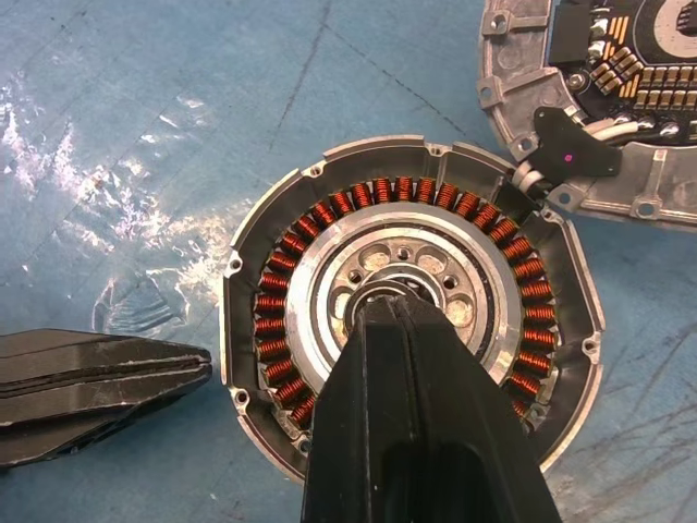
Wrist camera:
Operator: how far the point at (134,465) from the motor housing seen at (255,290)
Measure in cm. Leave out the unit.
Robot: 7.0
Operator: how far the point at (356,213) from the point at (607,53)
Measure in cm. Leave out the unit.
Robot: 7.4
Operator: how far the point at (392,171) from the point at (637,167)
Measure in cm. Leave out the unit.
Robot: 6.2
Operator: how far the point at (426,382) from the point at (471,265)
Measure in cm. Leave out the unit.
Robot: 5.7
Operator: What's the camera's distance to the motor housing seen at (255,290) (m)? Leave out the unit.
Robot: 0.122
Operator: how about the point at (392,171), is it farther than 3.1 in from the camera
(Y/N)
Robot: Y
